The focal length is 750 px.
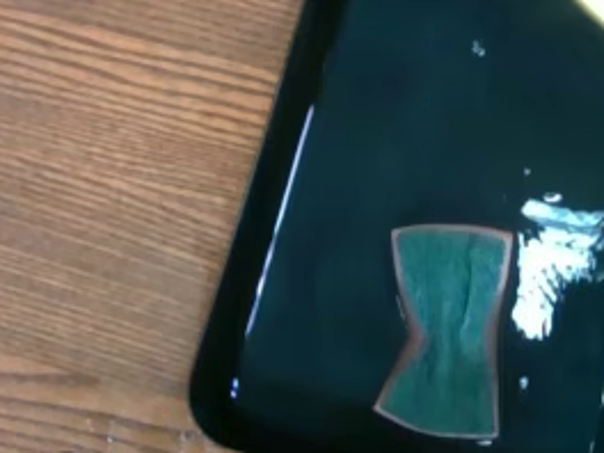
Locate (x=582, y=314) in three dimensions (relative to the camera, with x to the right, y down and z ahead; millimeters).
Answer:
(129, 41, 326)

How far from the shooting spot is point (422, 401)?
0.313 metres

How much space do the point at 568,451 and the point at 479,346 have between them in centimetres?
6.9

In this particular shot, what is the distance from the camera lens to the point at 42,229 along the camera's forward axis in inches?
14.96

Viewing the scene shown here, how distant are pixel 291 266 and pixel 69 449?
0.433 feet

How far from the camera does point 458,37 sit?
34.7cm

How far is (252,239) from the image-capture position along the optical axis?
0.343 metres

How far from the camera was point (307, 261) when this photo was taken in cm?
35.2

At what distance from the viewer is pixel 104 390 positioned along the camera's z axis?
36.8cm

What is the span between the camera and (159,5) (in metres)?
0.379

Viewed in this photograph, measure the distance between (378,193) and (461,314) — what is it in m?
0.071

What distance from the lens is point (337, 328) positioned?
1.139 feet

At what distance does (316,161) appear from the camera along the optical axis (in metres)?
0.355

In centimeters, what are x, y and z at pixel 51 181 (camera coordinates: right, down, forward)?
(-11.4, -2.1, 38.1)

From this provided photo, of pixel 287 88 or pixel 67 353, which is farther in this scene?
pixel 67 353

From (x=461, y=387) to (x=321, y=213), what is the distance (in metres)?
0.103

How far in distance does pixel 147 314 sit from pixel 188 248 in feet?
0.118

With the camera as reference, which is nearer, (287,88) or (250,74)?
(287,88)

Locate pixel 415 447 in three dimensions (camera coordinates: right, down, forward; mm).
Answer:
(52, 101, 336)

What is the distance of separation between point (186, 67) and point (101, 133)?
0.166 ft

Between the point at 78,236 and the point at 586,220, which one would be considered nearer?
the point at 586,220
